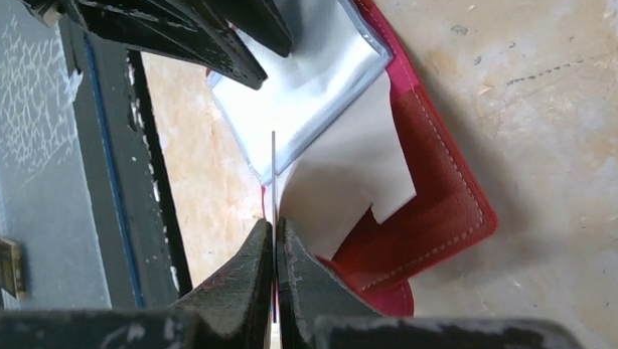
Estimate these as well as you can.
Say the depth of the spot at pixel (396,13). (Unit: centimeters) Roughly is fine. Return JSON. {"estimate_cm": 17}
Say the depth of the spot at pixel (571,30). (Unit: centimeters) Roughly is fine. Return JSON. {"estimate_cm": 13}
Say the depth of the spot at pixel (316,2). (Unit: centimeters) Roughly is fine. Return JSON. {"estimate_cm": 18}
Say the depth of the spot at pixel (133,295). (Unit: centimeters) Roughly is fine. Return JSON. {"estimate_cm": 35}
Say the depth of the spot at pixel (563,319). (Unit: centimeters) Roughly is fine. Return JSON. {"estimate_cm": 14}
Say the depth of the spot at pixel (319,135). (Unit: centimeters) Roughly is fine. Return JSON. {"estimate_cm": 19}
